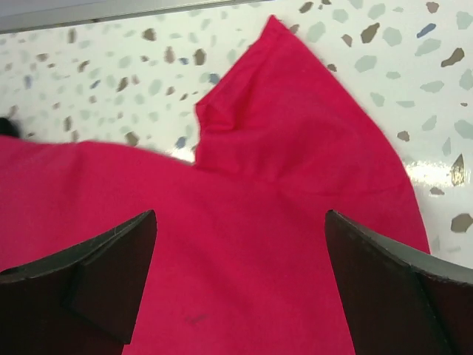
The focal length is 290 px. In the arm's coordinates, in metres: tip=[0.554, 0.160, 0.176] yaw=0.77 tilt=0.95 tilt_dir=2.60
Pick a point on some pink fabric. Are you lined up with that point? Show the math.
Pink fabric: at (240, 284)
Going straight down, the gripper lands at: (292, 204)
Offset right in the picture ≈ -0.057 m
Offset up in the picture ≈ -0.086 m
Picture right, in the arm's axes = (cos(yaw), sin(yaw)) = (cos(0.77), sin(0.77)) = (0.718, 0.696)
Picture up, in the arm's axes = (-sin(yaw), cos(yaw)) = (-0.696, 0.718)
Move = offset right × picture right + offset up × picture up = -0.057 × (0.718, 0.696) + (-0.086) × (-0.696, 0.718) = (0.019, -0.101) m
Goal = tip + move = (0.554, 0.160) + (0.019, -0.101) = (0.573, 0.059) m
Distance to move = √(0.019² + (-0.101)²) = 0.103 m
Lined up (within 0.02 m)? 0.103 ≥ 0.02, so no
